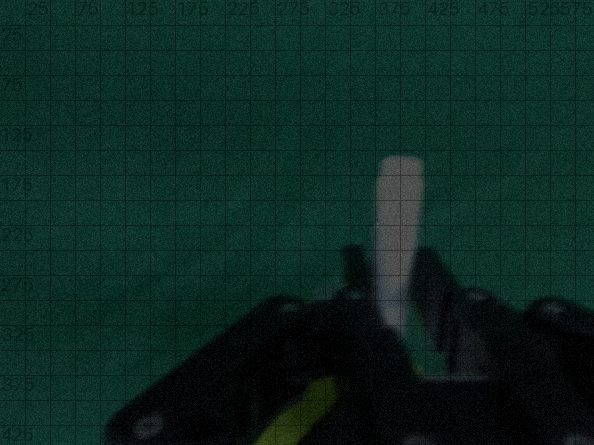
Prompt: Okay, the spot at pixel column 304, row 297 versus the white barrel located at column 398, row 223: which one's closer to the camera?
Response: The nearer one is the white barrel located at column 398, row 223.

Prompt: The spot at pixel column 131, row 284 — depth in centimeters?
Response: Roughly 28.1 centimeters from the viewpoint.

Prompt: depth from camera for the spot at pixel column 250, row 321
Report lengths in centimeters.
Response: Around 11.4 centimeters.

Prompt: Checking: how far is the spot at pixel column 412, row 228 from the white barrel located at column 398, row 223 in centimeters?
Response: Just about 0.6 centimeters.

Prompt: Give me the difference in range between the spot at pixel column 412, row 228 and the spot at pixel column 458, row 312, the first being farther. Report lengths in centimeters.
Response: About 3.0 centimeters.

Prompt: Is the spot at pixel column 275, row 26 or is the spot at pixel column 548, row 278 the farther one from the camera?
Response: It would be the spot at pixel column 275, row 26.

